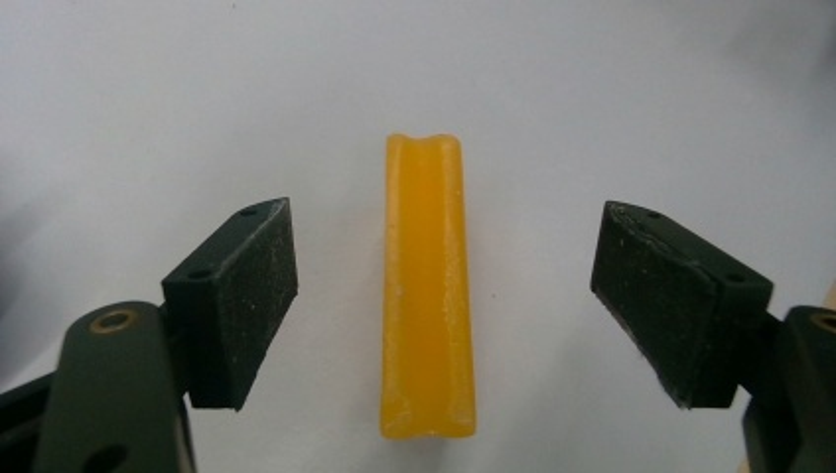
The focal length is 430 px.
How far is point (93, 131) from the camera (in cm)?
24.0
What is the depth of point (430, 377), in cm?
13.6
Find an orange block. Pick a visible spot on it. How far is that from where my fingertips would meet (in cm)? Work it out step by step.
Where the fingertips would meet: at (437, 218), depth ~ 10.8 cm
Orange block: at (428, 397), depth ~ 13.4 cm
Ahead = object depth - fingertip depth = 13.4 - 10.8 = 2.6 cm
Right of the fingertips ~ -0.1 cm
Down from the fingertips ~ 5.5 cm
Straight-line distance = sqrt(ahead**2 + right**2 + down**2) = sqrt(2.6**2 + (-0.1)**2 + 5.5**2) = 6.1 cm
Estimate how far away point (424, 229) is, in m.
0.154
